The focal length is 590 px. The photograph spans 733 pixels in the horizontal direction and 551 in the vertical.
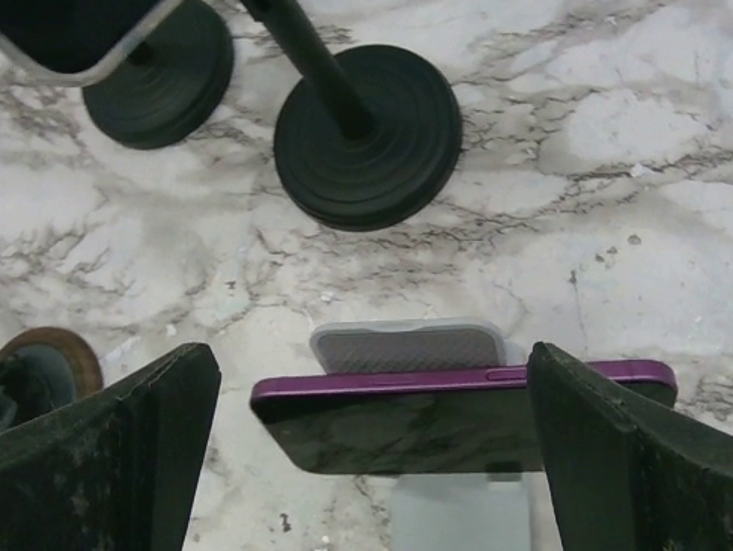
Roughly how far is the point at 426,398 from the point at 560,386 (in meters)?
0.084

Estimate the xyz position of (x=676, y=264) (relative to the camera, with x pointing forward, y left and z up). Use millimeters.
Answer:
(281, -152, 6)

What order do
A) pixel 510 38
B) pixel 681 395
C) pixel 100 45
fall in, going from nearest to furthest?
pixel 100 45 < pixel 681 395 < pixel 510 38

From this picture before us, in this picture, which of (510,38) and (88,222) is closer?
(510,38)

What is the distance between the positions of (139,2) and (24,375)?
0.286 meters

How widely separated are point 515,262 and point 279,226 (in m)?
0.140

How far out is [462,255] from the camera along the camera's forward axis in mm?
315

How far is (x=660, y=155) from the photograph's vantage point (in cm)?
29.6

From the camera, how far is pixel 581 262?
0.295m

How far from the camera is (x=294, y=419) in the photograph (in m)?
0.218

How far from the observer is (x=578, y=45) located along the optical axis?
324mm

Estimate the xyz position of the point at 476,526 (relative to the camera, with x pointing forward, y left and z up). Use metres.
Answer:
(0.274, -0.052, -0.118)

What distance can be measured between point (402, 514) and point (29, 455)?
23.6cm

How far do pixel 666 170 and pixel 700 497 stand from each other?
26.8 centimetres

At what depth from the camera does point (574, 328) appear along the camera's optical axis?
289mm

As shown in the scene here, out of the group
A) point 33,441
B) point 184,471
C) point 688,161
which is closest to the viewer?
point 33,441

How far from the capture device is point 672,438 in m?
0.081

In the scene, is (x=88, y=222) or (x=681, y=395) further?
(x=88, y=222)

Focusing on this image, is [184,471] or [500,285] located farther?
[500,285]

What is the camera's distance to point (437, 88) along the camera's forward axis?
0.328 m

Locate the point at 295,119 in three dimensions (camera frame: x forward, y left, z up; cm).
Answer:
(35.0, 4.1, 9.2)

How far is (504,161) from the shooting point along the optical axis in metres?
0.321

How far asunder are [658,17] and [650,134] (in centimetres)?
7.0
